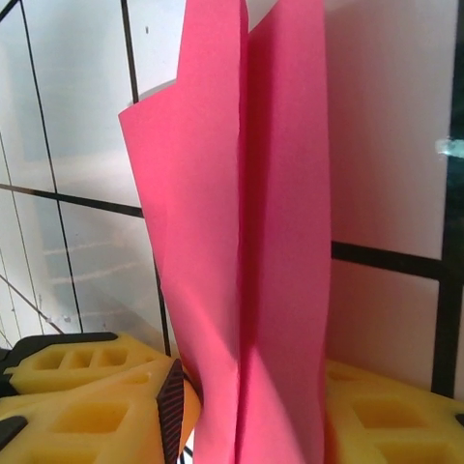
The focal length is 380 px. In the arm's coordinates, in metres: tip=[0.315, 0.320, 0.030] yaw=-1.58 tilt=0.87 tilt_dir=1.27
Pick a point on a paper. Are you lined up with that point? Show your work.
Paper: pixel (247, 115)
Spot straight below the gripper: (280, 353)
Error right in the picture ≈ -0.001 m
Error up in the picture ≈ 0.062 m
Picture right, in the arm's axes = (cos(yaw), sin(yaw)) = (cos(-1.58), sin(-1.58)) = (-0.009, -1.000)
Picture up, in the arm's axes = (-sin(yaw), cos(yaw)) = (1.000, -0.009)
Move = error right × picture right + error up × picture up = -0.001 × (-0.009, -1.000) + 0.062 × (1.000, -0.009) = (0.062, 0.000) m
Target = tip + move = (0.315, 0.320) + (0.062, 0.000) = (0.377, 0.320) m
Distance to move = √(0.062² + 0.000²) = 0.062 m
Lined up (within 0.02 m)? 0.062 ≥ 0.02, so no
